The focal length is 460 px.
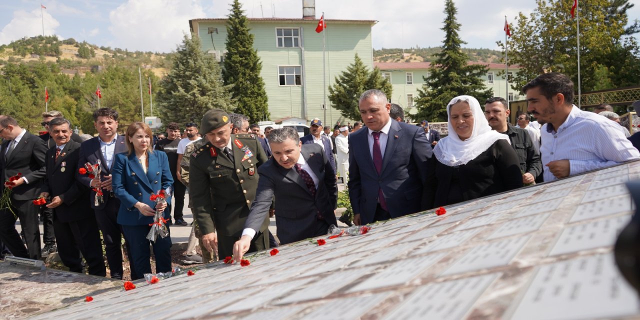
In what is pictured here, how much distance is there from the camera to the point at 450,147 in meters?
3.48

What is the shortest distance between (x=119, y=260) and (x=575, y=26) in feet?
102

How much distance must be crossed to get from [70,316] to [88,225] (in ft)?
13.2

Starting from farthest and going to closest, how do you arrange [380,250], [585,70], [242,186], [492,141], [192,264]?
[585,70] → [192,264] → [242,186] → [492,141] → [380,250]

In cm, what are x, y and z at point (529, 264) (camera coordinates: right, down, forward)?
(41, 20, 89)

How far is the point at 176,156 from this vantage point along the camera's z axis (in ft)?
29.6

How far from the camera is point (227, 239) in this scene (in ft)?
13.9

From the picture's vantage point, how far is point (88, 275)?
4.20m

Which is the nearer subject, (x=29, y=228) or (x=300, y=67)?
(x=29, y=228)

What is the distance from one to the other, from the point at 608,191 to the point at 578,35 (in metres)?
26.3

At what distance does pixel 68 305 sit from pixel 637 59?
34603 millimetres

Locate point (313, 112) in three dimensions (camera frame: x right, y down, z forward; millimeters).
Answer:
(-519, -3962, 37781)

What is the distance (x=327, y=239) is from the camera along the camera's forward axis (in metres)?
2.78

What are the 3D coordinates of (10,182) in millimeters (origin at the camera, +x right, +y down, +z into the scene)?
(-4060, 292, 5969)

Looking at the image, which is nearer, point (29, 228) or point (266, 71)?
point (29, 228)

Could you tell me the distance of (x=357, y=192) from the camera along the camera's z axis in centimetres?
407

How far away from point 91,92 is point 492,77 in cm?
5129

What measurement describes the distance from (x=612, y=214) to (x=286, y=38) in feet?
125

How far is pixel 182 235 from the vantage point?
7.82 metres

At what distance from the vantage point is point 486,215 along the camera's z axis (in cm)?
181

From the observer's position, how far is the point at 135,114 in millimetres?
54000

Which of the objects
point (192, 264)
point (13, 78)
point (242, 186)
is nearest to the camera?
point (242, 186)

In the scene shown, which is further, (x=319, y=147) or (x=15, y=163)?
(x=15, y=163)
